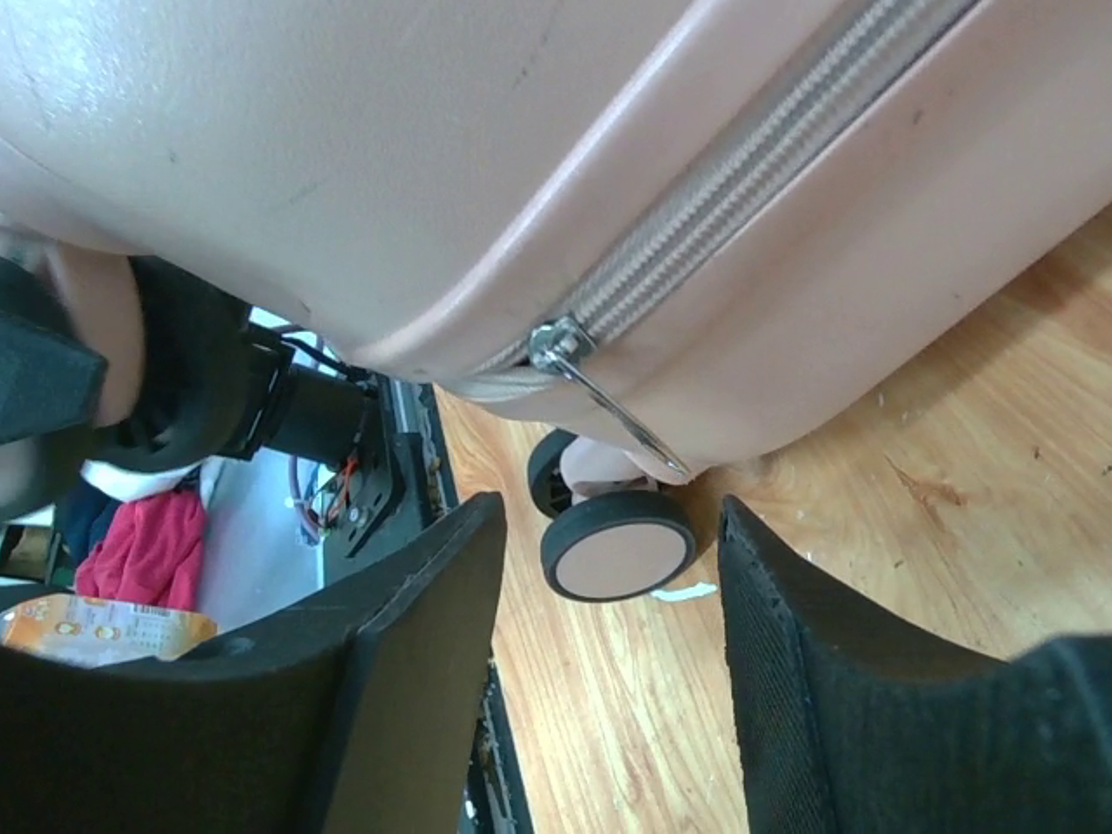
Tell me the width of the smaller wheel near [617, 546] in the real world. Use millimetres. Around 50 mm across.
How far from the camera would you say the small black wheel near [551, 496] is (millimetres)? Looks like 272 mm.
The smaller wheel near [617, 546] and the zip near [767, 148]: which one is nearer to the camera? The zip, I think.
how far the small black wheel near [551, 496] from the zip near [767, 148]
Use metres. They're about 0.173 m apart.
